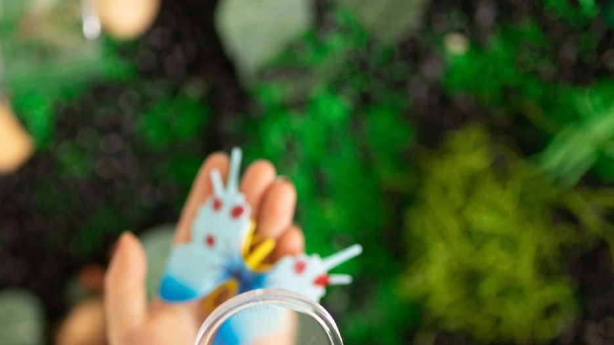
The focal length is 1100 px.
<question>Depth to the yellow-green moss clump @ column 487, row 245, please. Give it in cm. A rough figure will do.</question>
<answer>54</answer>
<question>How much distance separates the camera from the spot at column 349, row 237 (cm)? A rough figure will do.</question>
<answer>55</answer>
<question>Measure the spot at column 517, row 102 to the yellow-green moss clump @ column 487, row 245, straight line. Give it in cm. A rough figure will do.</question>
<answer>7</answer>
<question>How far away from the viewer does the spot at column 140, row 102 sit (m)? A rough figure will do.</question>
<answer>0.57</answer>
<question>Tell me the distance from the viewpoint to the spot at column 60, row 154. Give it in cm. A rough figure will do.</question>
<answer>57</answer>
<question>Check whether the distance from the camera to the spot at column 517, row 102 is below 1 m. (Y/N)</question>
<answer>Y</answer>
